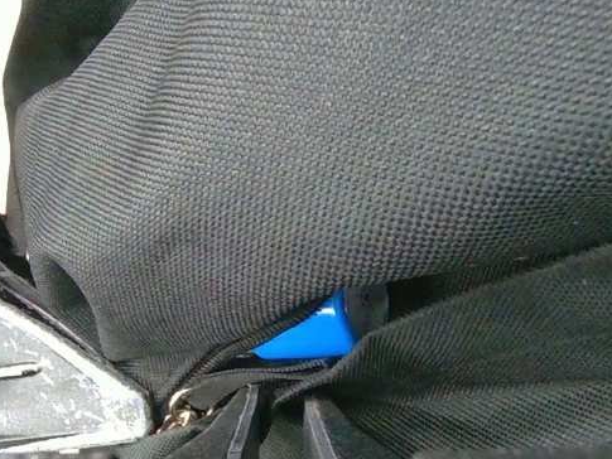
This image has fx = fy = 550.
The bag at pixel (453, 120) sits 7.1 cm from the camera.
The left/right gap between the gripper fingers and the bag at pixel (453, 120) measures 2.3 cm to the right.
